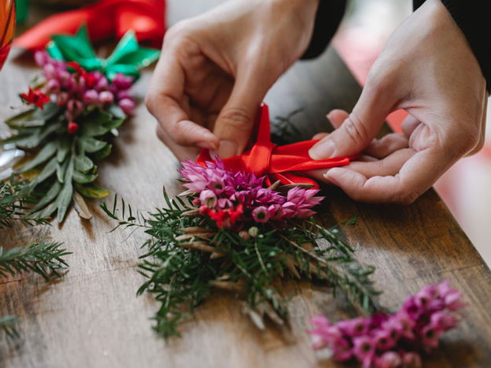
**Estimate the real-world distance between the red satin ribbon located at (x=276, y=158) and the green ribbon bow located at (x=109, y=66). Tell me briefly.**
My estimate is 7.4 in.

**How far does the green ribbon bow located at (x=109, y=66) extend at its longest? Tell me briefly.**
It's about 3.7 in long.

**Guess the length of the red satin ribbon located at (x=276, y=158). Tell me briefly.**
I make the red satin ribbon located at (x=276, y=158) about 3.8 in.

